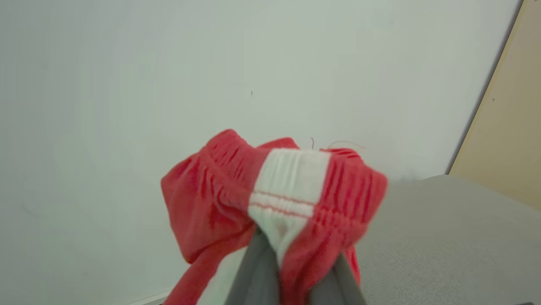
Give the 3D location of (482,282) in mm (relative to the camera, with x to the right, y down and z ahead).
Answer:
(427, 262, 489)

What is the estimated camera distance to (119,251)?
0.583 m

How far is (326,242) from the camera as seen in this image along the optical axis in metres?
0.068

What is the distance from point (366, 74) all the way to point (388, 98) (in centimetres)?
16.8

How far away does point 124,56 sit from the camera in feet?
1.540

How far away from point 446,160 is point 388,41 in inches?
39.89

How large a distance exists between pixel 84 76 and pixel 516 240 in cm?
105.4

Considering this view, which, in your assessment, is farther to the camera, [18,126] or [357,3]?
[357,3]

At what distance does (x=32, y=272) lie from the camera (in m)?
0.497

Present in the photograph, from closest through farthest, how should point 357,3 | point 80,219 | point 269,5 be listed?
point 80,219
point 269,5
point 357,3

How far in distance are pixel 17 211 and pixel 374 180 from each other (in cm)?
60.2

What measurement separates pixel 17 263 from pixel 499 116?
5.847 ft

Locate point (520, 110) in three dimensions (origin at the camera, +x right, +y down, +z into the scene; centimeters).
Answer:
(115.9, -19.9, 115.3)

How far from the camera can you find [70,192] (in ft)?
1.611

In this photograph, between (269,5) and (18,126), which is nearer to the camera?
(18,126)

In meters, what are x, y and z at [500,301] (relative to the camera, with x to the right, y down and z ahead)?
(0.434, 0.280, 0.449)

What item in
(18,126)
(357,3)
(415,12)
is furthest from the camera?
(415,12)

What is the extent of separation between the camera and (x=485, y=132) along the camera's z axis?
1.270m

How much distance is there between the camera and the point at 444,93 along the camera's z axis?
1.160 meters

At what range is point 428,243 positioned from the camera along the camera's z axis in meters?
0.586

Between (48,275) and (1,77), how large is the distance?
1.221ft

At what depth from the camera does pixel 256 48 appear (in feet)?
1.967

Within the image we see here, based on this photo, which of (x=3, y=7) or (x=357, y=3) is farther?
(x=357, y=3)
